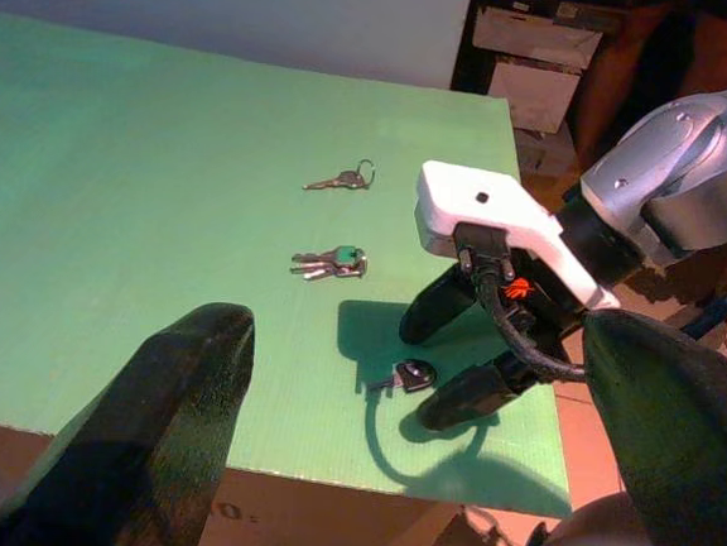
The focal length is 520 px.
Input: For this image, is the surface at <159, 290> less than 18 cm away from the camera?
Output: No.
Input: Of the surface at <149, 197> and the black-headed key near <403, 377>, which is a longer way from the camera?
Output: The surface at <149, 197>.
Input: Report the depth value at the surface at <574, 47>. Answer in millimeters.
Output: 941 mm.
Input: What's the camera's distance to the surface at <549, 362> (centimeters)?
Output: 16.1 cm.
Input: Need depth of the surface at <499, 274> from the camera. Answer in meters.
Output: 0.190 m.
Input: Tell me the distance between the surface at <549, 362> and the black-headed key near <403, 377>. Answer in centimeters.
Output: 15.4 cm.
